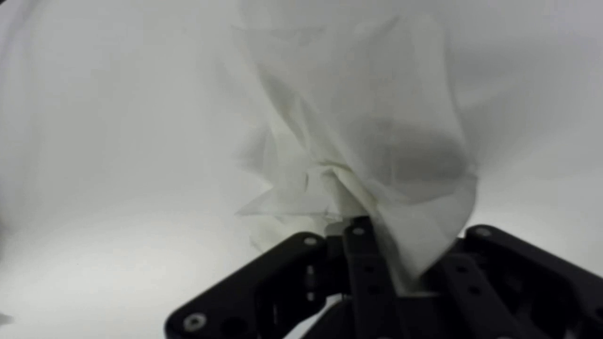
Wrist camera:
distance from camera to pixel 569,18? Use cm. 13.1 cm
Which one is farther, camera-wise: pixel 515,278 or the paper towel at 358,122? the paper towel at 358,122
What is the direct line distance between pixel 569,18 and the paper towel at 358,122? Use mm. 88 mm
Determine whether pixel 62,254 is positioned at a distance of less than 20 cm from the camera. no
